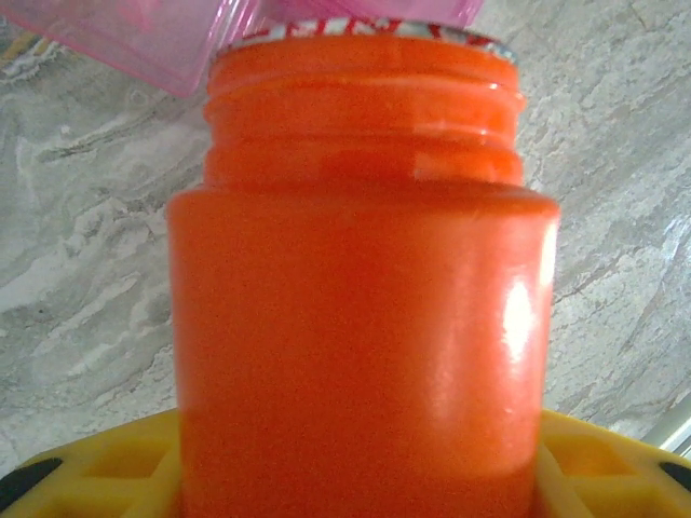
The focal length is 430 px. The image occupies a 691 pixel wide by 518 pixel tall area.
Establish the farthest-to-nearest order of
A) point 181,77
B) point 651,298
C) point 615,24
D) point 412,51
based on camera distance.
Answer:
point 651,298 > point 615,24 > point 181,77 > point 412,51

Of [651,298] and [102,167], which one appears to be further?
[651,298]

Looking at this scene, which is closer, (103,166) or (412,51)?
(412,51)

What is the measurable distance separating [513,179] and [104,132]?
8.8 cm

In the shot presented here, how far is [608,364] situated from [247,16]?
172 millimetres

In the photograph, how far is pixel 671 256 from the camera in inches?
6.04

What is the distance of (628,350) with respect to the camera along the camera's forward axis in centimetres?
16.6

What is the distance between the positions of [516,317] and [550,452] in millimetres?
28

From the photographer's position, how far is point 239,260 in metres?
0.052

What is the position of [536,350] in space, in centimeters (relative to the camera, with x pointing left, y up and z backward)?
(-2.6, -1.3, -6.0)

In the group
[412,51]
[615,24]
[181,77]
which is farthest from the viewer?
[615,24]

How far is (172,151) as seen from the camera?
0.100m

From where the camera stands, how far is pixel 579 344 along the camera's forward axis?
157 millimetres

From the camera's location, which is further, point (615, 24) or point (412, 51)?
point (615, 24)

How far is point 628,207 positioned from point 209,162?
13.8cm

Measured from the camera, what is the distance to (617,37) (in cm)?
11.8

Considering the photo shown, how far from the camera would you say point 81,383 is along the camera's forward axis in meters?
0.113

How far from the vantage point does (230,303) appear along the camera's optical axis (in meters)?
0.054

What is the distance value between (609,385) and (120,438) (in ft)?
0.578

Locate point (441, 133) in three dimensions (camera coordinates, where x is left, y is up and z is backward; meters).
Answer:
(-0.012, 0.017, -0.055)

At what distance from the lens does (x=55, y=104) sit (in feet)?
0.296

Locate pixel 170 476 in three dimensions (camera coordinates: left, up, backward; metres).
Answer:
(0.027, -0.032, -0.063)

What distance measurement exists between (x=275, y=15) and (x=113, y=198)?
5.7 cm
